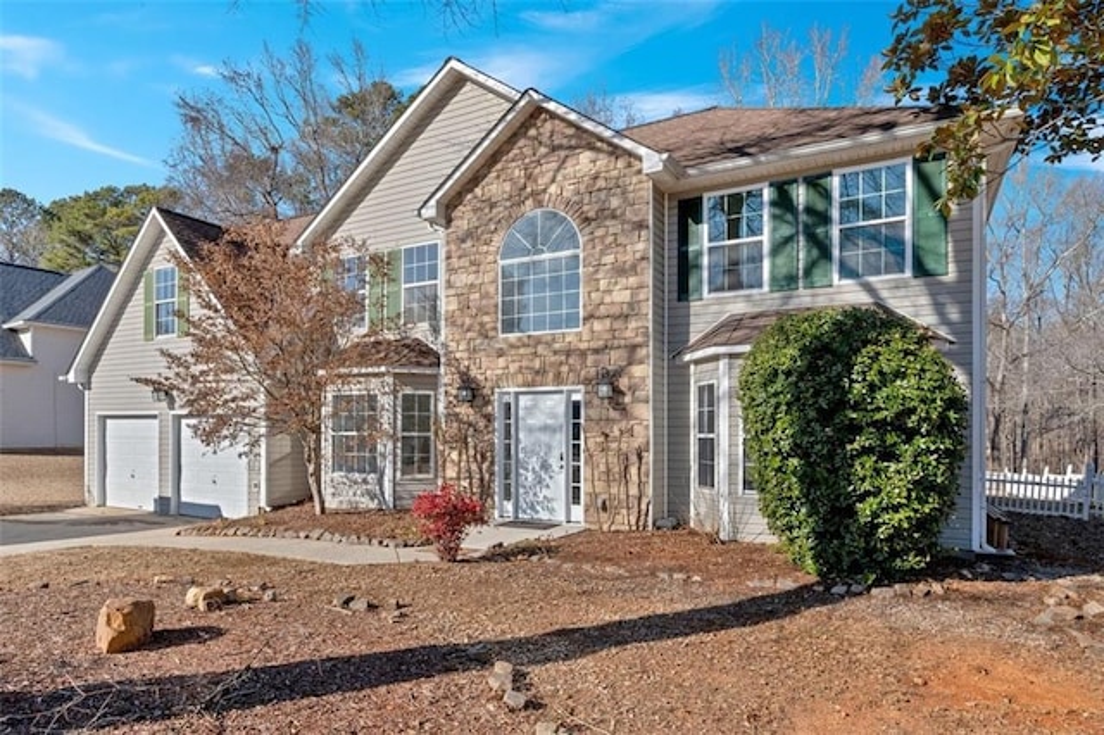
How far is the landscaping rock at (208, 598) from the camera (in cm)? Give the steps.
Endpoints: (184, 598), (227, 599)
Actual size ≈ 36.4 cm
Size in pixels = √((227 − 184)² + (599 − 598)²) = 43 px
Focal length ≈ 690 px
Depth = focal length × actual size / size in pixels = 690 × 36.4 / 43 = 584.1 cm
